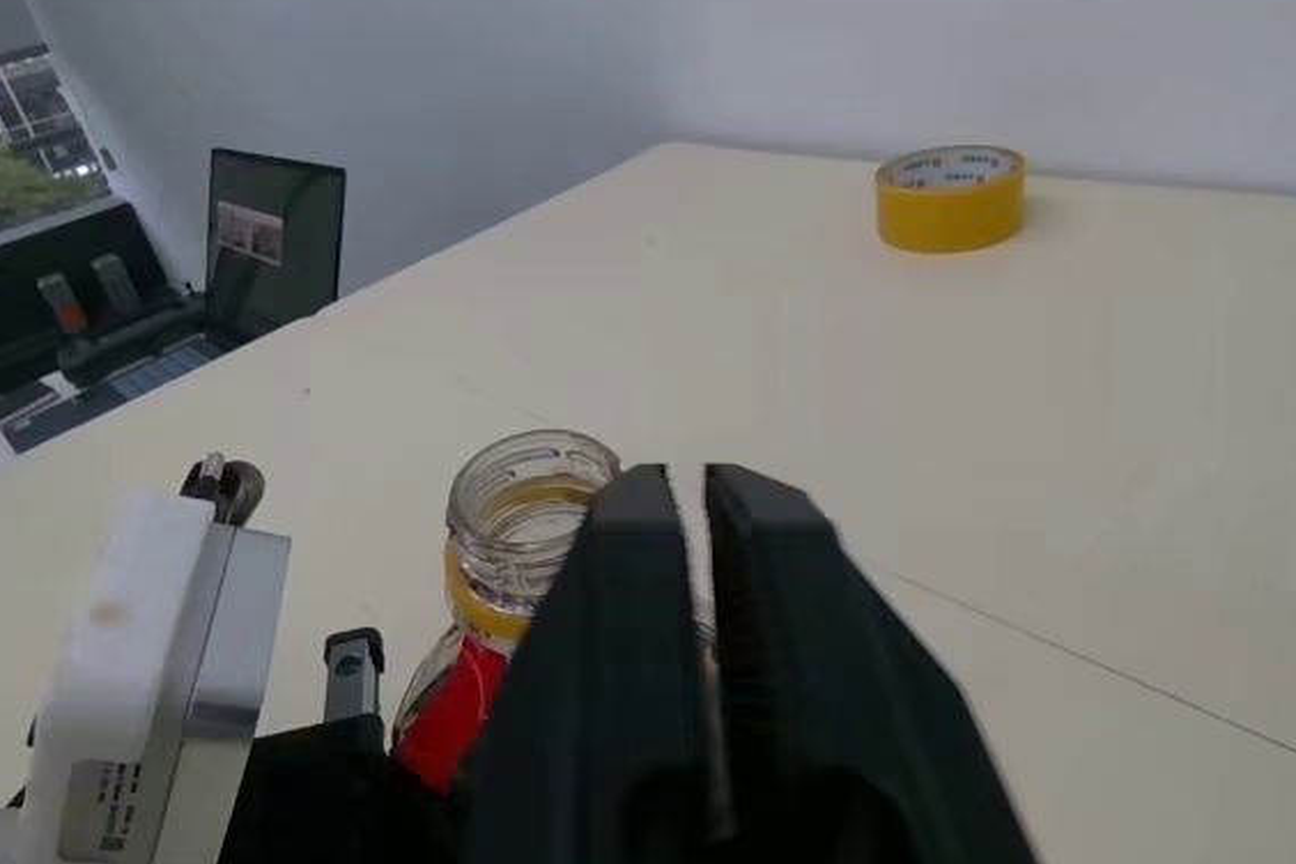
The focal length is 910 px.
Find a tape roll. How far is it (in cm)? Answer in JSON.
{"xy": [950, 198], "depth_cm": 55.8}
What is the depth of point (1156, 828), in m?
0.24
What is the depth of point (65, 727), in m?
0.10
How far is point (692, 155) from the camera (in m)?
0.86
